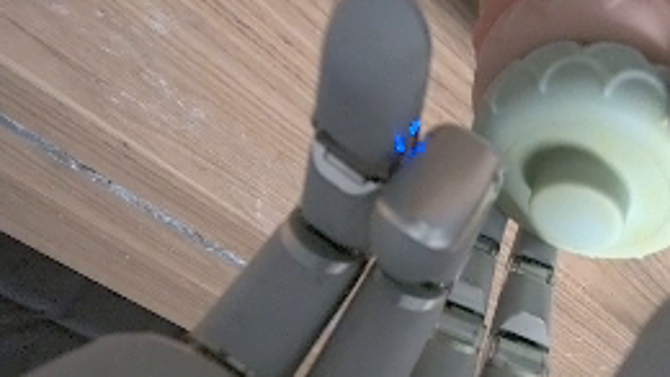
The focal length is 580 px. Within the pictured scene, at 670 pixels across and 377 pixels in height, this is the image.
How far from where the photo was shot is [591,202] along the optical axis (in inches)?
4.73

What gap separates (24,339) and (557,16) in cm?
63.5

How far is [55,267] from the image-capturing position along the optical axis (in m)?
0.669

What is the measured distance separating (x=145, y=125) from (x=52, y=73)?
0.161ft

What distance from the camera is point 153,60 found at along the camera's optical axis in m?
0.317

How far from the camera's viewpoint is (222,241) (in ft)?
1.492

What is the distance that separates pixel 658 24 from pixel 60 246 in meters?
0.602

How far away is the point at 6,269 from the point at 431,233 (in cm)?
65.4

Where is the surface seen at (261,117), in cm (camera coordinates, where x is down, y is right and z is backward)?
(-3.0, -3.2, -31.3)

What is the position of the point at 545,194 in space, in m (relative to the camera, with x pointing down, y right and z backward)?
(0.001, 0.048, -0.125)

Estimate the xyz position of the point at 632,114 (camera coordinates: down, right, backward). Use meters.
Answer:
(-0.015, 0.061, -0.112)

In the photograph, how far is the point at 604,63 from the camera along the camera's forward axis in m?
0.115

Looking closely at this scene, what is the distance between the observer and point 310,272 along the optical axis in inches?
3.86

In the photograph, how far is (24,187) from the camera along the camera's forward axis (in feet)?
1.746

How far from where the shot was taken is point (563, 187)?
122 millimetres

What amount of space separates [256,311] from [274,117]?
22.2cm

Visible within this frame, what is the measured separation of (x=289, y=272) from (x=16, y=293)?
2.058ft

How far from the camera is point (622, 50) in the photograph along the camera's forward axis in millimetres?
116
